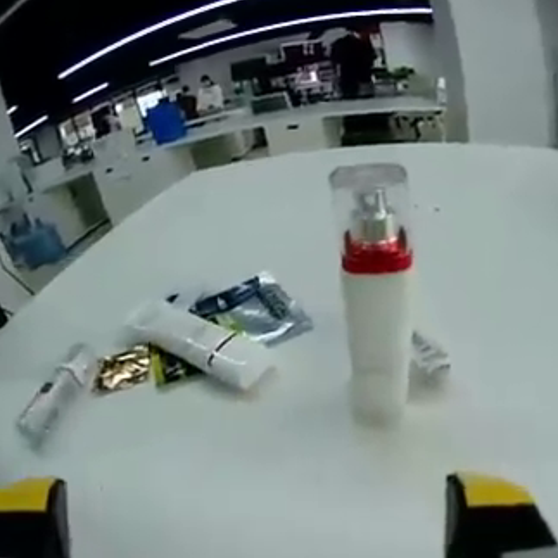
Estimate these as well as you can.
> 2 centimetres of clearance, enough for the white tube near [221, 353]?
no
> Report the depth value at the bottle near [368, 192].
15.9 centimetres
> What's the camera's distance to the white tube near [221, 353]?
29.8 centimetres
